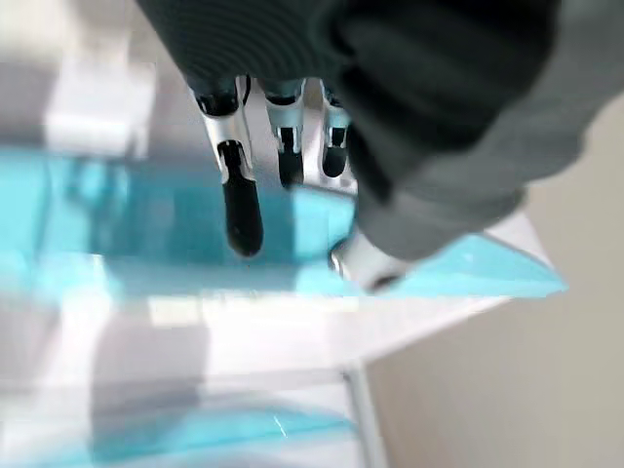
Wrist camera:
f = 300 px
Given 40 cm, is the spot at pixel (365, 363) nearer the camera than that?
Nope.
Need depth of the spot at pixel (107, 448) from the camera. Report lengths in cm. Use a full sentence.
The spot at pixel (107, 448) appears at a camera distance of 34.4 cm.
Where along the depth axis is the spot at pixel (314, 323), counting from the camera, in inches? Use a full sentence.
The z-distance from the camera to the spot at pixel (314, 323) is 20.0 in.
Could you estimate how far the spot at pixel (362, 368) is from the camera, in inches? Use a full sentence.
Along the camera's viewing axis, the spot at pixel (362, 368) is 19.6 in out.
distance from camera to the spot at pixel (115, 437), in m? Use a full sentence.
The distance from the camera to the spot at pixel (115, 437) is 0.351 m.
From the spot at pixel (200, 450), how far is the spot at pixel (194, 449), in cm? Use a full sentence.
The real-world distance between the spot at pixel (200, 450) and the spot at pixel (194, 449) is approximately 0.7 cm.
